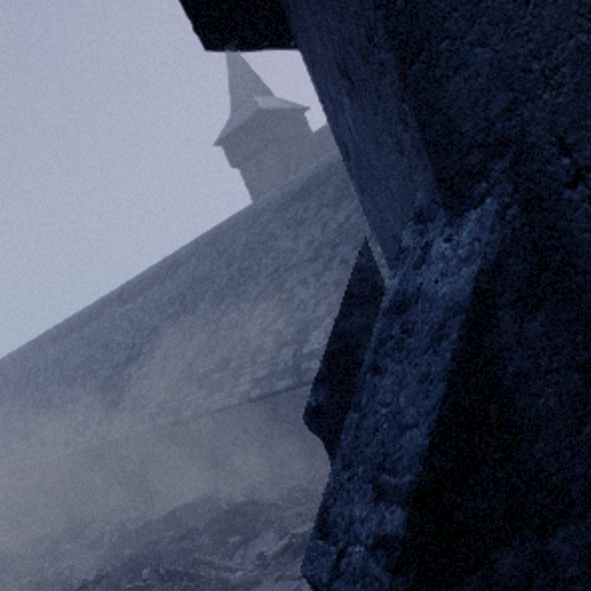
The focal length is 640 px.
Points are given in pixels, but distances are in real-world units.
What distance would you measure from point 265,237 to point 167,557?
1243 cm

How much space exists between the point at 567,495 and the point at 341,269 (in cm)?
1770

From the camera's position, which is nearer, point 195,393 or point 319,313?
point 319,313

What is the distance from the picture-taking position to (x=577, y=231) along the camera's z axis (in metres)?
2.04

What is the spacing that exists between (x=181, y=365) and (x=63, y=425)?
381 inches

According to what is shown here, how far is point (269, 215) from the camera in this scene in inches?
995

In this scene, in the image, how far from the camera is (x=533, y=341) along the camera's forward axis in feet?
6.60

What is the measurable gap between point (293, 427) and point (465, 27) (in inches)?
700

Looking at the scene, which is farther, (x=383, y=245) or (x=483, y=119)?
(x=383, y=245)

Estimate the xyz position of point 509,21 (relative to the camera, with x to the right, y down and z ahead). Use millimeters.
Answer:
(648, -788, 2048)

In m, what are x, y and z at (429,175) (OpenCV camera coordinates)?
(0.50, -0.42, 2.44)

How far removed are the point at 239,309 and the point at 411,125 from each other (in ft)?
68.5

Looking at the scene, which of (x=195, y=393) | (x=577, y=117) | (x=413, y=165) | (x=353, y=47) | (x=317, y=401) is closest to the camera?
(x=577, y=117)

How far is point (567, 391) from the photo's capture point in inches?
80.1

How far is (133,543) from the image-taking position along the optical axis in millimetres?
17879

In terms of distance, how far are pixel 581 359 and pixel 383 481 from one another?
80cm

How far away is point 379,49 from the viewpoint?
8.19 ft

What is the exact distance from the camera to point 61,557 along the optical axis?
20.8m

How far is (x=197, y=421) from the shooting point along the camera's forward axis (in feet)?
72.7

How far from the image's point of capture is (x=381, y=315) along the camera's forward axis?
256cm

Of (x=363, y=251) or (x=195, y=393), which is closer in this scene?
(x=363, y=251)

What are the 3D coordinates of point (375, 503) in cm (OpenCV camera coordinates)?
(26, 67, 194)

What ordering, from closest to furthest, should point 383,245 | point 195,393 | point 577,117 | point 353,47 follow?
point 577,117 < point 353,47 < point 383,245 < point 195,393
